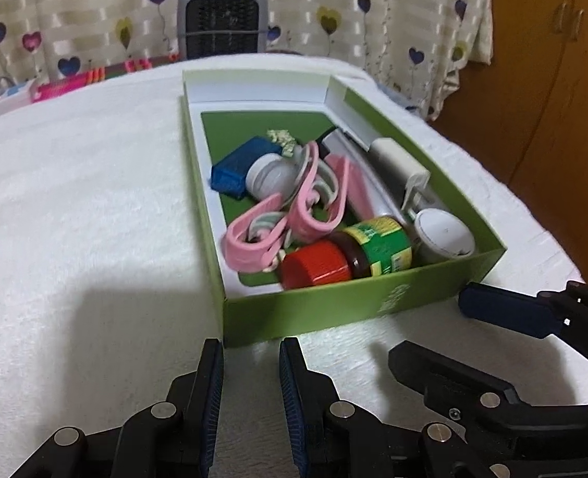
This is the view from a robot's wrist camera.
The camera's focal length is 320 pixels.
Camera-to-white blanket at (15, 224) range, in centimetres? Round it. 15 cm
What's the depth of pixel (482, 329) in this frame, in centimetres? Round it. 15 cm
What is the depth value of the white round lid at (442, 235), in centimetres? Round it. 14 cm
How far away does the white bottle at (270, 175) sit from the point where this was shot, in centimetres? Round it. 16 cm
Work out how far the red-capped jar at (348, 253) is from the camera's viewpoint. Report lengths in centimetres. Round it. 12 cm
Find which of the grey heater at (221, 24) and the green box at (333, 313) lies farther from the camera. The grey heater
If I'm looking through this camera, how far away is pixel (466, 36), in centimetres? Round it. 70 cm
